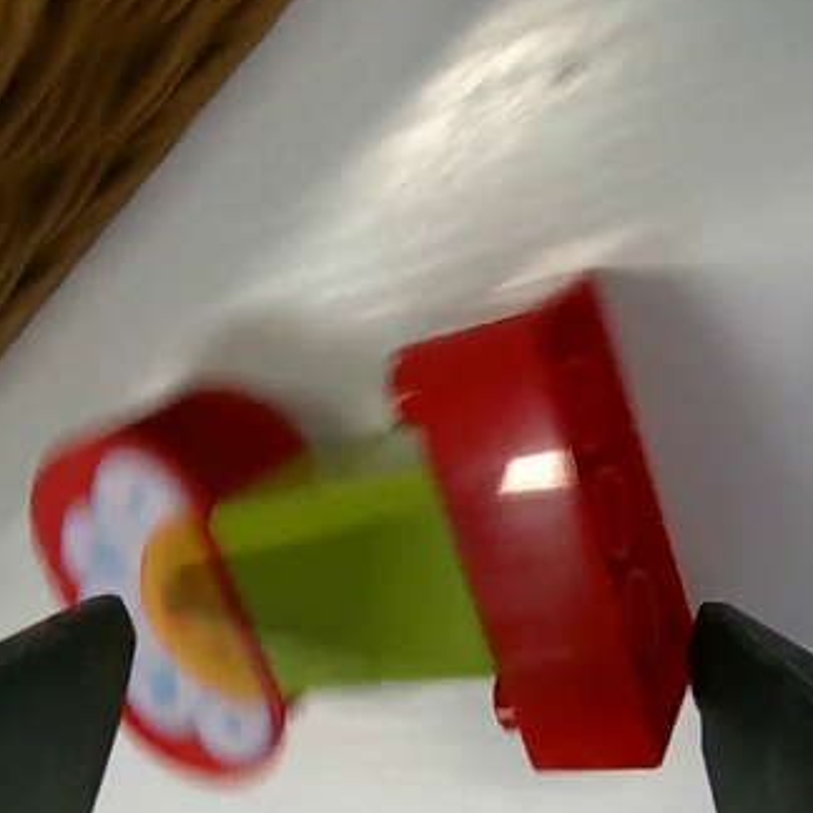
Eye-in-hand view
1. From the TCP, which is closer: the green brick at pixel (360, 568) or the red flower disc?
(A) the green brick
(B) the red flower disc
(A)
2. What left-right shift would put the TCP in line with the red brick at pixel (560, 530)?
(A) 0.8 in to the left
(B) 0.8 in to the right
(B)
